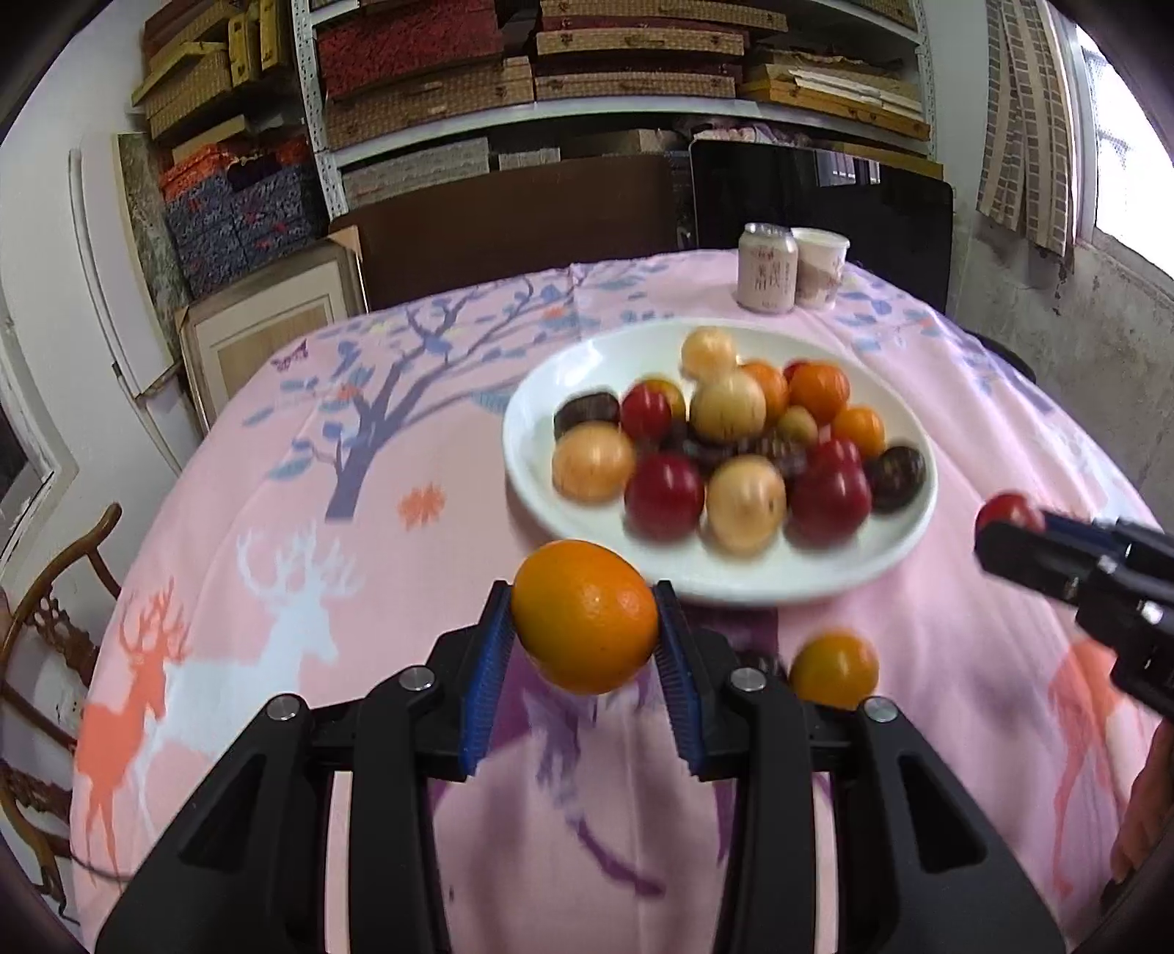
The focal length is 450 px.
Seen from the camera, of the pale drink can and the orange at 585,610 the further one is the pale drink can.
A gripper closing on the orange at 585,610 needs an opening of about 3.2 centimeters.
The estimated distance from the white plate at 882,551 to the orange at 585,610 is 15.6 centimeters.
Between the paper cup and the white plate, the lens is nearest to the white plate.
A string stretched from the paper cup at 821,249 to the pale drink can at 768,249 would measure 6.9 centimeters.
